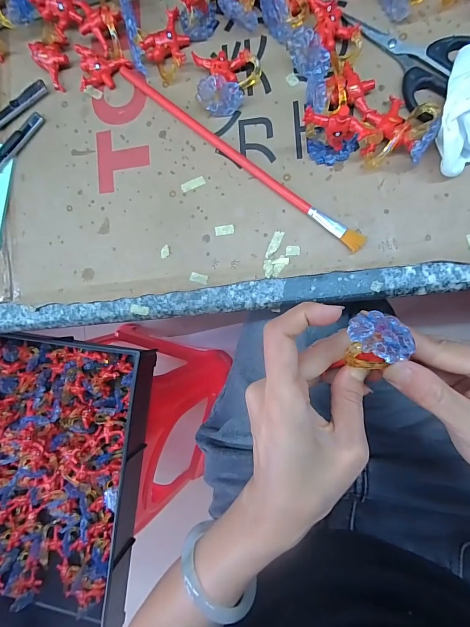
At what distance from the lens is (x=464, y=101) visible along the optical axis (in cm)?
21.6

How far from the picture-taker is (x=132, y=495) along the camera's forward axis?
525 millimetres

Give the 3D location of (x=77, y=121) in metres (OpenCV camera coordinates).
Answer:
(-0.146, -0.178, 0.307)

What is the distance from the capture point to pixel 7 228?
314 millimetres

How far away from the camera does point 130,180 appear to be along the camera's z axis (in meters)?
0.297

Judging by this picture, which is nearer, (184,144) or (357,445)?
(357,445)

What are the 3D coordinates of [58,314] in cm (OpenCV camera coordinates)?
(-16.7, 0.1, 31.3)

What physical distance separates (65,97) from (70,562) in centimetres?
67.5

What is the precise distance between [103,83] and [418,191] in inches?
11.40

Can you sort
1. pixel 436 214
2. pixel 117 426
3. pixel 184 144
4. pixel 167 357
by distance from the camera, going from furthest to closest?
pixel 167 357
pixel 117 426
pixel 184 144
pixel 436 214

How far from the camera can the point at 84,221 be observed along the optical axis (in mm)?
303

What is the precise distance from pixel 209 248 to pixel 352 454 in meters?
0.190

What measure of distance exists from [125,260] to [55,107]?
0.164 m

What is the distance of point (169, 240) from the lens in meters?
0.289

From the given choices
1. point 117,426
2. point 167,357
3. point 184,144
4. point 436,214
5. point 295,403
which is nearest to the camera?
point 295,403

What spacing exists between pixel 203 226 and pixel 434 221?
18.3 centimetres

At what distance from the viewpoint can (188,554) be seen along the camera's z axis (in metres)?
0.252

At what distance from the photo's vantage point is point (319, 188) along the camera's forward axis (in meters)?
0.268

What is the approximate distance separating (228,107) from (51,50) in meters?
0.178

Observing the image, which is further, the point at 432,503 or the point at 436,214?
the point at 432,503

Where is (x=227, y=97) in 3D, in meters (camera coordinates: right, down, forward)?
(-0.006, -0.176, 0.270)

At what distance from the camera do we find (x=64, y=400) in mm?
534

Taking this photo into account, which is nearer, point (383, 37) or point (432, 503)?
point (383, 37)
